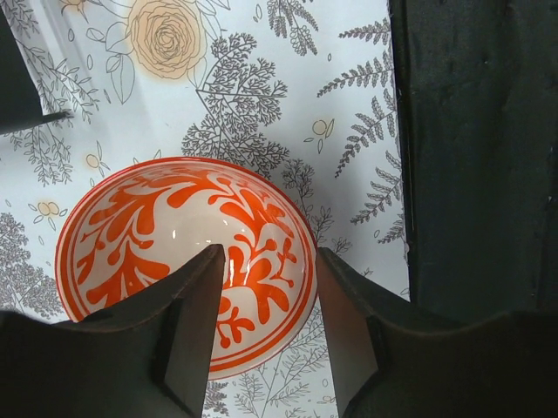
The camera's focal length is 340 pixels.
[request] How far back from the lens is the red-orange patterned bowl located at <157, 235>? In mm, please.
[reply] Roughly 182 millimetres
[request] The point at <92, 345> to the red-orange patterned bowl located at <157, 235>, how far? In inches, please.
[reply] Roughly 5.6 inches
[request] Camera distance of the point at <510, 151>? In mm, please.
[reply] Roughly 164 millimetres
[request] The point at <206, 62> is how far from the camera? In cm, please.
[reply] Roughly 17.3 centimetres
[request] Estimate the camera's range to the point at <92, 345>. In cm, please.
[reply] Roughly 4.6 centimetres
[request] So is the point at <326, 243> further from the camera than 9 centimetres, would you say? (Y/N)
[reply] Y
